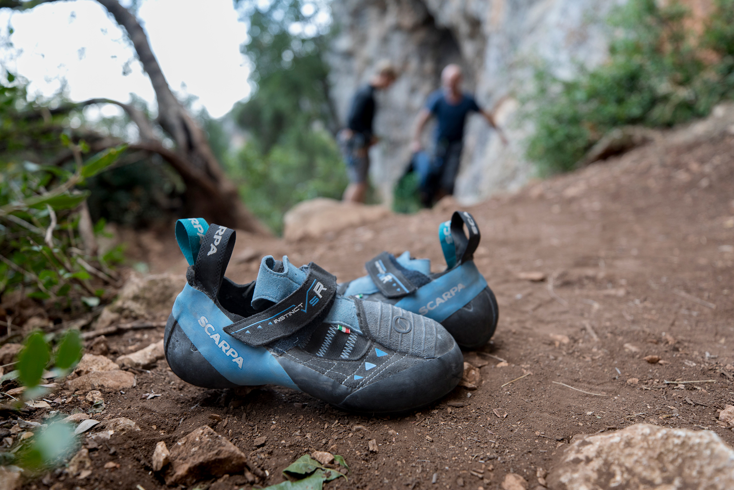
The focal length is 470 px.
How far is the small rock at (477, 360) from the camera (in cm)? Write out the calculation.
Endpoints: (464, 353), (485, 365)
Real size ≈ 2.5 cm
Size in the image = √((485 - 464)² + (365 - 353)²) = 24 px
Depth = focal length · real size / size in the image = 470 · 2.5 / 24 = 49.0 cm
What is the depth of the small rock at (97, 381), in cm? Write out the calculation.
Endpoints: (67, 384), (134, 379)
Real size ≈ 5.7 cm
Size in the image = √((134 - 67)² + (384 - 379)²) = 67 px
Depth = focal length · real size / size in the image = 470 · 5.7 / 67 = 40.0 cm
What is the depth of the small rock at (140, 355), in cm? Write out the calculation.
Endpoints: (117, 364), (163, 346)
Real size ≈ 4.8 cm
Size in the image = √((163 - 117)² + (364 - 346)²) = 49 px
Depth = focal length · real size / size in the image = 470 · 4.8 / 49 = 46.0 cm
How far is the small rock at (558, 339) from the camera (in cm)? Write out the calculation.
Endpoints: (549, 337), (569, 340)
Real size ≈ 2.3 cm
Size in the image = √((569 - 549)² + (340 - 337)²) = 20 px
Depth = focal length · real size / size in the image = 470 · 2.3 / 20 = 54.0 cm
